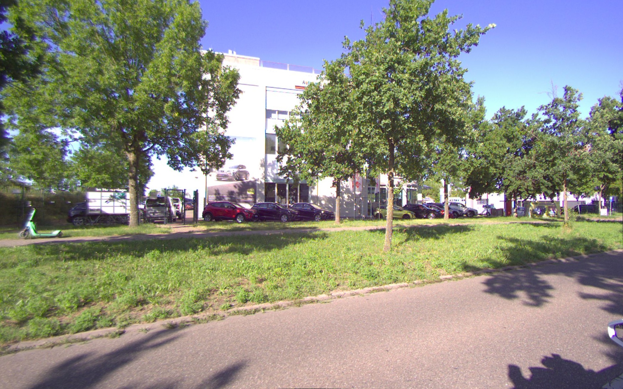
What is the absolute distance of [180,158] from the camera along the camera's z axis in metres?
19.8

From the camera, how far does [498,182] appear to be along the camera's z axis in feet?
124

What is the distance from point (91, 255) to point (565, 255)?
526 inches

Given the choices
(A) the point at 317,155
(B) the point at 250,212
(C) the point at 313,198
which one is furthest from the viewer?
(C) the point at 313,198

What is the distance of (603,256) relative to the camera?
973 cm

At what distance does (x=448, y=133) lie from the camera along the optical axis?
10.6 metres

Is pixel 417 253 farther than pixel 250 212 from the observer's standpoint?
No

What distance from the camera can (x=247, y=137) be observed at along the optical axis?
2852 cm

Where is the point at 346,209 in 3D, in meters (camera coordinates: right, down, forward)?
(3.14, 1.16, 31.30)

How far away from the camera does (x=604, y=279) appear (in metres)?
6.50

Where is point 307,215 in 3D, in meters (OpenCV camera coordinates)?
(-0.53, 1.53, 26.95)

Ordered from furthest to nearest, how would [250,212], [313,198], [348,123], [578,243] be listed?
[313,198] → [250,212] → [578,243] → [348,123]

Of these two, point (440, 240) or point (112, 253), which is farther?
point (440, 240)

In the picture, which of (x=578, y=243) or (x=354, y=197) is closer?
(x=578, y=243)

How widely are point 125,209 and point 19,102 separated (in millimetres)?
7612

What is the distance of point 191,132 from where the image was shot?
15.2 m

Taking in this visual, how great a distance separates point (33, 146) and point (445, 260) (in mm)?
19870

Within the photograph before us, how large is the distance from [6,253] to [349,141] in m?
15.4

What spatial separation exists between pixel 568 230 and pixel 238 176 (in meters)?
23.1

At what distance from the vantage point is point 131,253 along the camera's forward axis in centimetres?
851

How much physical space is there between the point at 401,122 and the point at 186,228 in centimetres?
1185

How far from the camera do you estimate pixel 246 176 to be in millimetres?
28453

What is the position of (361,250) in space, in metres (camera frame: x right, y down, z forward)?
(1.33, 1.43, 8.96)
